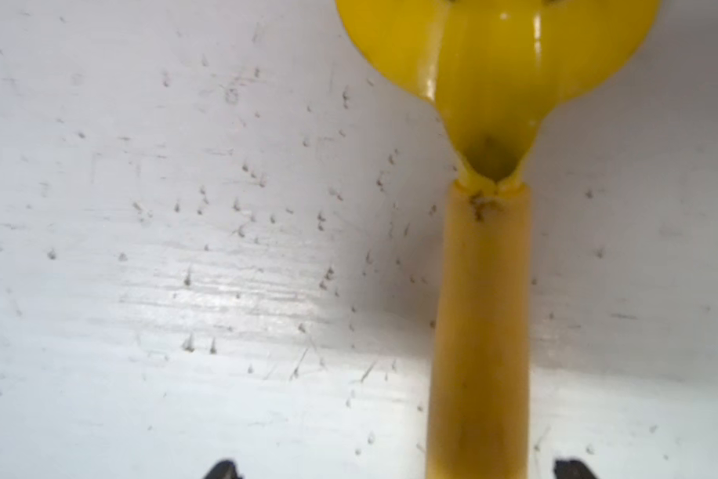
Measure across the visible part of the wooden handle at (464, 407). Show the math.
True size ~ 2.1 cm
Endpoints: (429, 406), (528, 410)
Apparent size = sqrt((528 - 429)**2 + (410 - 406)**2) = 99 px
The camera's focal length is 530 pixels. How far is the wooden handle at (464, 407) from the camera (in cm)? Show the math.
Distance from the camera = focal length * true size / apparent size = 530 * 2.1 / 99 = 11.2 cm
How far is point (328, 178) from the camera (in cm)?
12.8
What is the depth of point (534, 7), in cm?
9.5
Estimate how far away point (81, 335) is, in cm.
14.0
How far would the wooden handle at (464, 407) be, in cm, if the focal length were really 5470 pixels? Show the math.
Distance from the camera = focal length * true size / apparent size = 5470 * 2.1 / 99 = 116.0 cm
